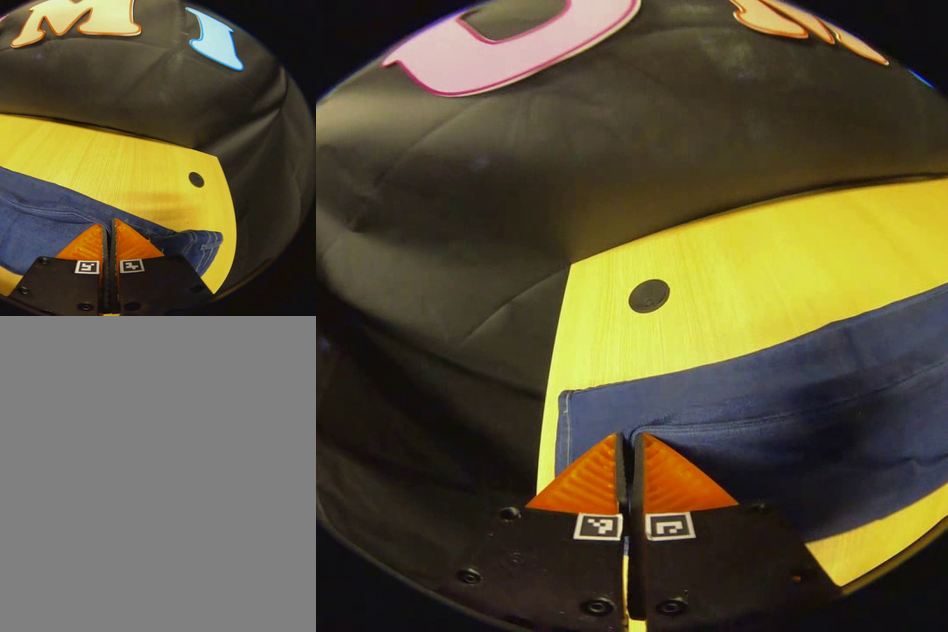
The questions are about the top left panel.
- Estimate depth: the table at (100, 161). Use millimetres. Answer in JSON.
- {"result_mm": 276}
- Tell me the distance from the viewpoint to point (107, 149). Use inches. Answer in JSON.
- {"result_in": 12.2}
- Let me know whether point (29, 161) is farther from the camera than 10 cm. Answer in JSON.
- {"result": true}
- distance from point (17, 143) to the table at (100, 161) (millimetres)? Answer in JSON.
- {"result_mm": 209}
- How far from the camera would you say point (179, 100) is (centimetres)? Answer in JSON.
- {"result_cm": 28.6}
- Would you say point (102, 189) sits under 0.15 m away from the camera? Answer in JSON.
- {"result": false}
